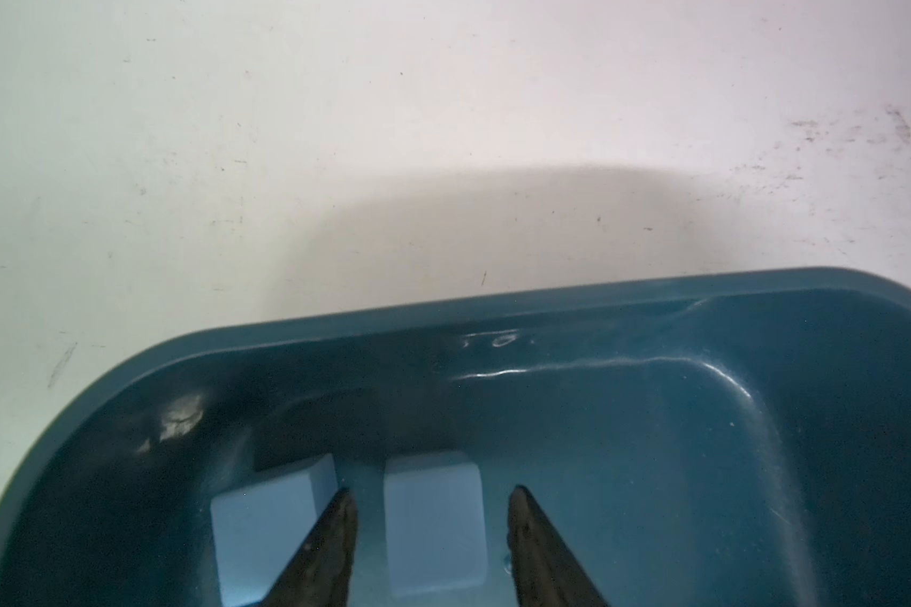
<question>Please tell me if, in the camera image, the end effector must shift up or down to be aimed at the blue cube at <436, 531>.</question>
<answer>down</answer>
<question>How far into the scene is the blue cube at <436, 531>, counting from the camera? A rough figure will do. Say it as you would aloud.</question>
<answer>one hundred eight millimetres</answer>
